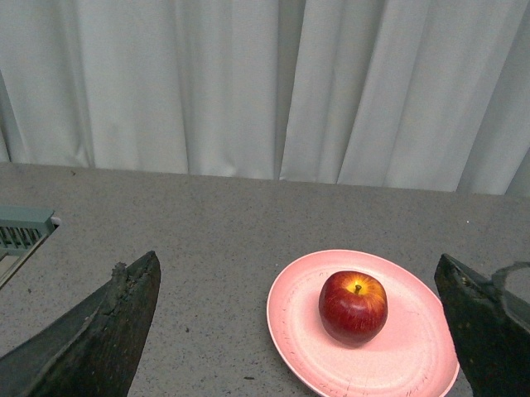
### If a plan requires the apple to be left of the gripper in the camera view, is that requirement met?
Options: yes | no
no

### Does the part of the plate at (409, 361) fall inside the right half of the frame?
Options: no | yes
yes

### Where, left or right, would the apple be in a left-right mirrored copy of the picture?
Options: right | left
left

